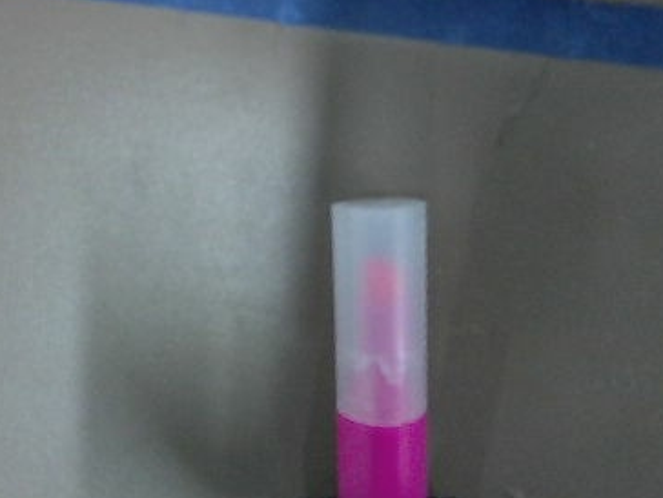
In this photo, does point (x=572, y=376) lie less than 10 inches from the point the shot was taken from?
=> Yes
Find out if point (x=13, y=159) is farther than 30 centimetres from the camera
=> No
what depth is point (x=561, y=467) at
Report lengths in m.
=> Around 0.153 metres
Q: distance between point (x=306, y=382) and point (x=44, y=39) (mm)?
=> Around 75 millimetres
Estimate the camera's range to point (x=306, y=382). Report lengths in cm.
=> Around 15.3 centimetres
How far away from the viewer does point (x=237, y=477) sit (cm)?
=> Around 15.5 centimetres
